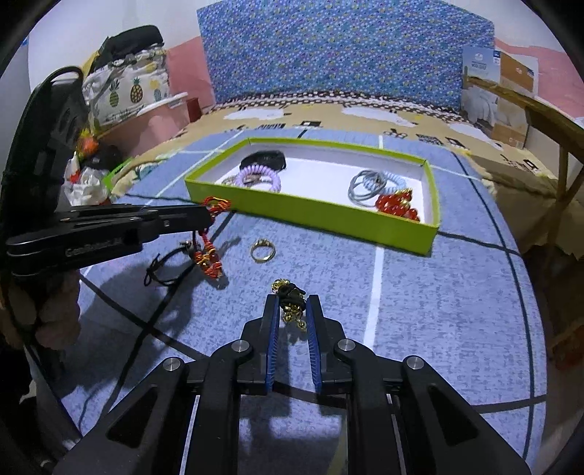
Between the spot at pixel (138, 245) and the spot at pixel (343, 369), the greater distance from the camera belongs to the spot at pixel (138, 245).
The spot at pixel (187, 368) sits 6 centimetres from the camera.
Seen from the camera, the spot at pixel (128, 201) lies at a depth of 30 centimetres.
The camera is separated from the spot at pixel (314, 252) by 19 centimetres.
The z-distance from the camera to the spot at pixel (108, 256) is 8 centimetres.
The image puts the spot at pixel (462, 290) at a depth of 14 centimetres.
